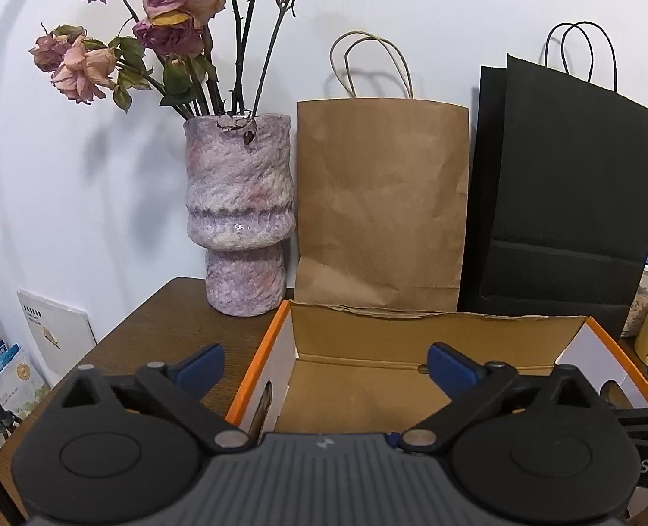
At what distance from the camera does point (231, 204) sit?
1.045 ft

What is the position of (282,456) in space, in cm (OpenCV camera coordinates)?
(-0.8, 3.7, 5.3)

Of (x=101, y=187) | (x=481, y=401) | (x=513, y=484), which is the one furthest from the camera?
(x=101, y=187)

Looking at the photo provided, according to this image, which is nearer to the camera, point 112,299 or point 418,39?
point 418,39

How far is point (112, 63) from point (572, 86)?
1.558 ft

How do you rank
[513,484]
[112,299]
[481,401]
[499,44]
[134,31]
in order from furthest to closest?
[112,299]
[499,44]
[134,31]
[481,401]
[513,484]

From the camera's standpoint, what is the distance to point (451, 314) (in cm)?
27.8

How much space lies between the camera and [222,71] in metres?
0.380

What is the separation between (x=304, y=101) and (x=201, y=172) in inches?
5.90

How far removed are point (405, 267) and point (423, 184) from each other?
98mm

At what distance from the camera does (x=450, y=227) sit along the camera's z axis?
348mm

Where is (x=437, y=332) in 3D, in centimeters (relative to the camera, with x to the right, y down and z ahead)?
(10.7, 6.6, 28.7)

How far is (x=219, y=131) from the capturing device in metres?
0.291

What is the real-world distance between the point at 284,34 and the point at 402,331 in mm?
395

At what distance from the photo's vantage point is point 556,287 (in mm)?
302

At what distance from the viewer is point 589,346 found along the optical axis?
241 mm

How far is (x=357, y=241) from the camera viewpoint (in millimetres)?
375

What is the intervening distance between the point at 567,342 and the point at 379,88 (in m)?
0.379

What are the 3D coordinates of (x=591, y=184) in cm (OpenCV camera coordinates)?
(29.3, -8.8, 25.4)

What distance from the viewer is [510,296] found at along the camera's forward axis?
1.040 ft

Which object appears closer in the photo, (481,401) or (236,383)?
(481,401)

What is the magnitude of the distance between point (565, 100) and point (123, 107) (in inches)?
18.39

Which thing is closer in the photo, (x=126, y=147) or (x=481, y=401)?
(x=481, y=401)
